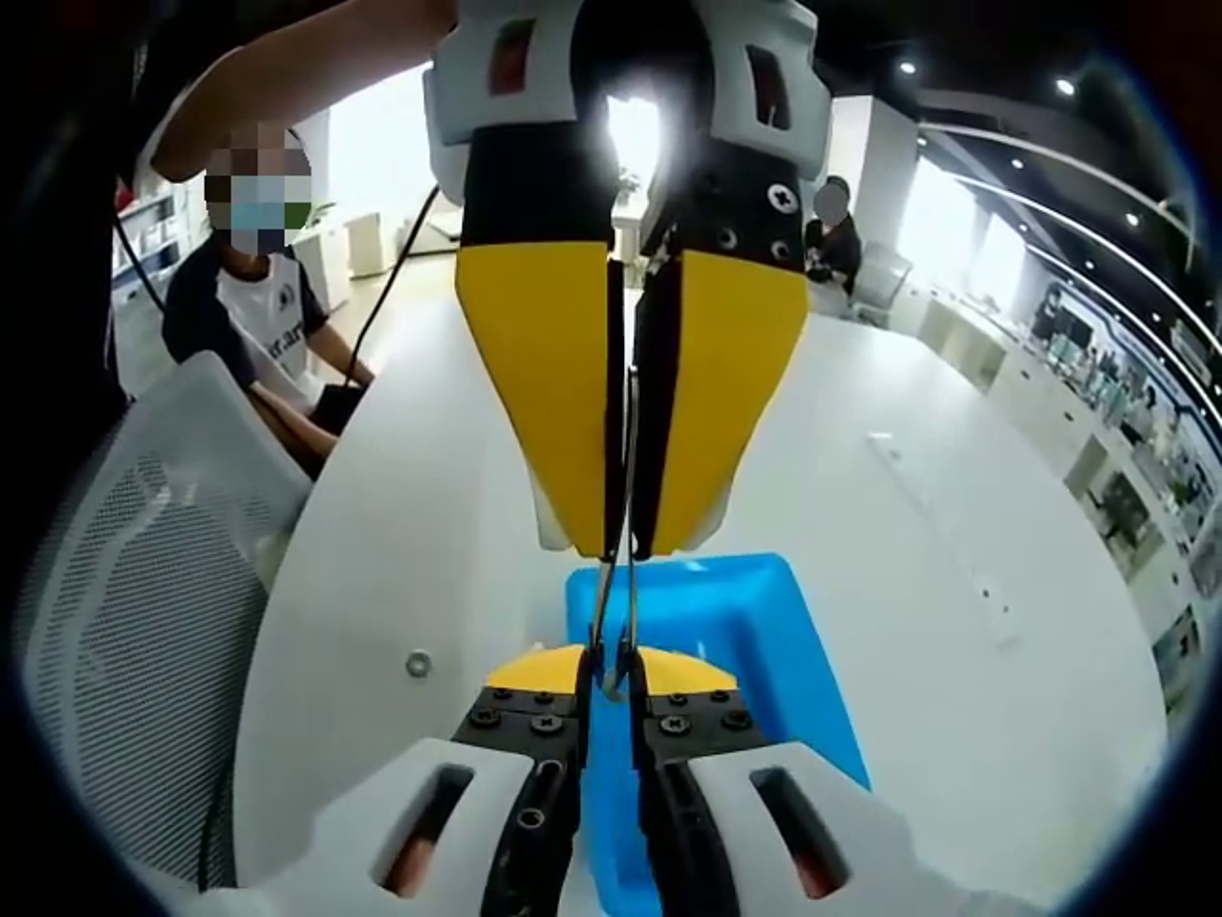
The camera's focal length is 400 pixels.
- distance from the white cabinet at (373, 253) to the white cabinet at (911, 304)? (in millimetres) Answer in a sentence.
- As the crow flies, the white cabinet at (373, 253) to the white cabinet at (911, 304) is 4558 millimeters.
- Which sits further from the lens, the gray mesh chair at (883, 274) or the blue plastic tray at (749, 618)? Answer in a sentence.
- From the camera's viewpoint, the farther of the blue plastic tray at (749, 618) and the gray mesh chair at (883, 274) is the gray mesh chair.
